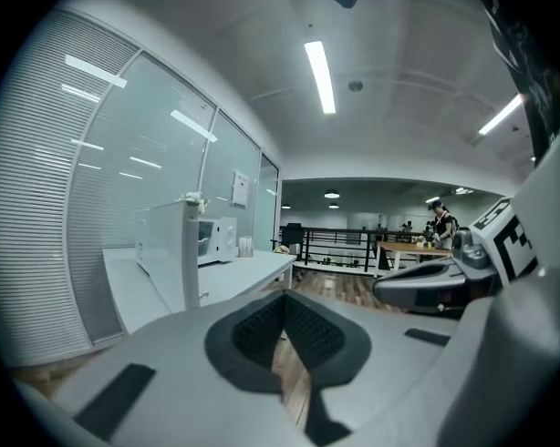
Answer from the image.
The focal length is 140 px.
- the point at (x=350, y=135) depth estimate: 8.5 feet.
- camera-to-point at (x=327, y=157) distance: 9.2 feet.
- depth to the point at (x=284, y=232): 9.6 feet.
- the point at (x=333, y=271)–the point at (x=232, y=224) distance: 9.4 feet.
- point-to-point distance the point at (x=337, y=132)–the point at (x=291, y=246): 9.1 feet.
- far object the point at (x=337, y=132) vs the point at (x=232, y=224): The point at (x=337, y=132).
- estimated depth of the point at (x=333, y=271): 9.6 feet.
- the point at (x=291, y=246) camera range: 8.6 feet.
